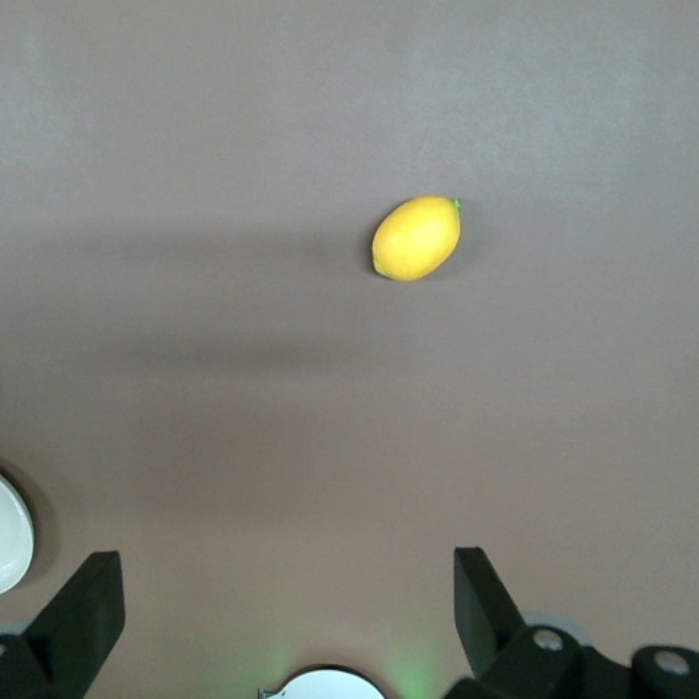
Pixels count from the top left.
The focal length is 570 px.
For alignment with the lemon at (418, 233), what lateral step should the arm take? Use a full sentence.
The lateral offset of the lemon at (418, 233) from the gripper fingertips is 90 millimetres to the right.

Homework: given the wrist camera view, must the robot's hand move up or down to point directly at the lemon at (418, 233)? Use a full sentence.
To point straight at the lemon at (418, 233), the robot's hand shifts in its camera picture up.

